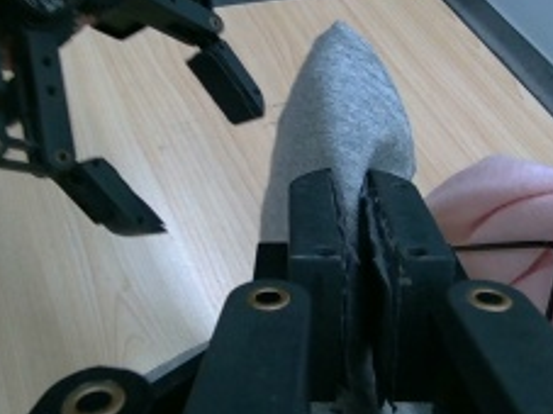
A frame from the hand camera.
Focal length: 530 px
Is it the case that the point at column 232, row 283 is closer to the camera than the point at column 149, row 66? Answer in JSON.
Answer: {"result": true}
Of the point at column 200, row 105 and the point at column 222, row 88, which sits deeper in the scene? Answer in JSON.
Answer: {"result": "point at column 200, row 105"}
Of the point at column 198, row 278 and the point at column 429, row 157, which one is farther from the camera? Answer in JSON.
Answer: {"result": "point at column 429, row 157"}
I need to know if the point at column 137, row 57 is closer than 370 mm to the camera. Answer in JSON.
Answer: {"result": false}
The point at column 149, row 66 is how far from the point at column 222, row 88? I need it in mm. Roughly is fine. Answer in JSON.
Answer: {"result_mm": 262}
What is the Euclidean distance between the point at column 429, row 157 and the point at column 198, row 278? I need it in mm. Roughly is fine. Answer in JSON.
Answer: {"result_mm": 243}
